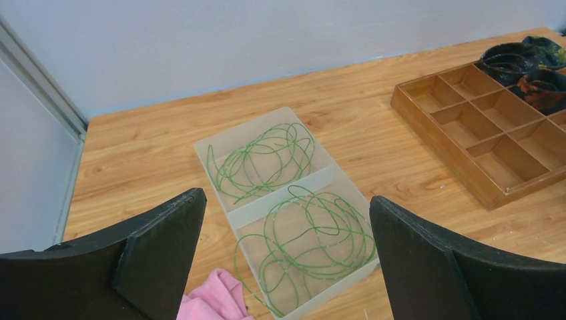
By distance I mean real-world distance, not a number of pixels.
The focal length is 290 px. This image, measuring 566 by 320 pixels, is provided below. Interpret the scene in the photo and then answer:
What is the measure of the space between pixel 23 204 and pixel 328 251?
0.45 m

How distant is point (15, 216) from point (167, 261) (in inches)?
17.68

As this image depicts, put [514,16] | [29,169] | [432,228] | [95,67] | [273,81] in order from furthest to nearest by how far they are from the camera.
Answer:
[514,16] > [273,81] > [95,67] > [29,169] > [432,228]

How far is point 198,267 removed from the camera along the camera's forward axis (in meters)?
0.39

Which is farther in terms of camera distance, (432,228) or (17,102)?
(17,102)

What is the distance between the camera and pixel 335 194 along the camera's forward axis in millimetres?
444

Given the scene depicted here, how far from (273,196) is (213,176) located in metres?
0.13

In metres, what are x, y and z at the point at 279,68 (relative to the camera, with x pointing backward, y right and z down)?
(-0.622, -0.019, -0.205)

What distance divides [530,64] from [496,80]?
71 mm

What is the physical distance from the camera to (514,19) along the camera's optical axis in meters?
0.69

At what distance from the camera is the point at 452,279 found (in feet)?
0.24

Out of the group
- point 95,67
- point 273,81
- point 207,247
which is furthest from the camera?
point 273,81

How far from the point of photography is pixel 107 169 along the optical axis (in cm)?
50.2

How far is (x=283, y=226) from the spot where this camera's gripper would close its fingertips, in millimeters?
281

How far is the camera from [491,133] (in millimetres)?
476

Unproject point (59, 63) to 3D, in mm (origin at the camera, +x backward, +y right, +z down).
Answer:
(-501, -403, -176)

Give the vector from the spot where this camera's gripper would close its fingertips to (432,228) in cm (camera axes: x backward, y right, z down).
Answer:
(5.1, 5.0, 0.4)

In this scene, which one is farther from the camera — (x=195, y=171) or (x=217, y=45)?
(x=217, y=45)

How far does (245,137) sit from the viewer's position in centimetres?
49.8

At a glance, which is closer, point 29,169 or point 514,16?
point 29,169

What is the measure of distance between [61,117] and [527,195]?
816 millimetres

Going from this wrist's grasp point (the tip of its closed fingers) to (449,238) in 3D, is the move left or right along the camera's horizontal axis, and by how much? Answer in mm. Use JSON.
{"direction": "right", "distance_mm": 51}

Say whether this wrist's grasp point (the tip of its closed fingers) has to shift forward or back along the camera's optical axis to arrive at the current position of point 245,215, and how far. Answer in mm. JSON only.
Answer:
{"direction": "forward", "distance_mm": 248}

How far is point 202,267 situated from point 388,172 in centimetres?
31.9

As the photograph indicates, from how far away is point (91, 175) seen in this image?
0.49 meters

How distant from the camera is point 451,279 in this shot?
0.245 feet

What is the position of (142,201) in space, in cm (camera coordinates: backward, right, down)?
(-45.9, -23.3, 6.1)
